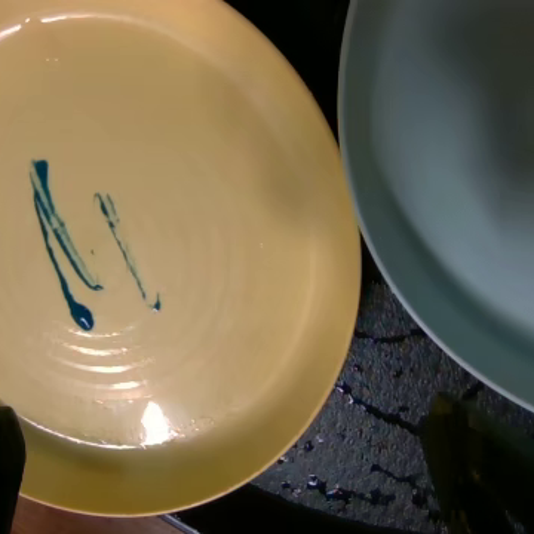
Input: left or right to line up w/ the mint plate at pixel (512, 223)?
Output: Right.
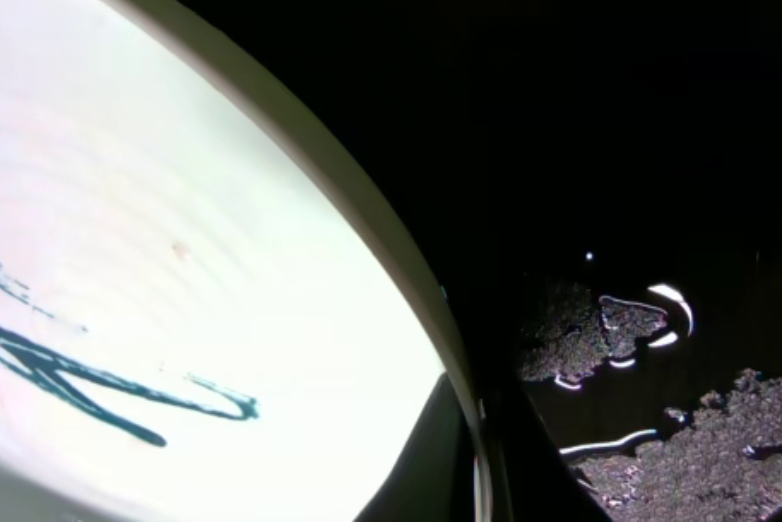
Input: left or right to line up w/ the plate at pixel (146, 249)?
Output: Left.
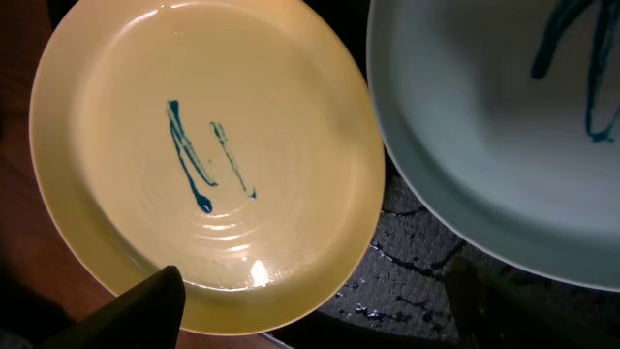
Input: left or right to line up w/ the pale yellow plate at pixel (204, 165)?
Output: Left.
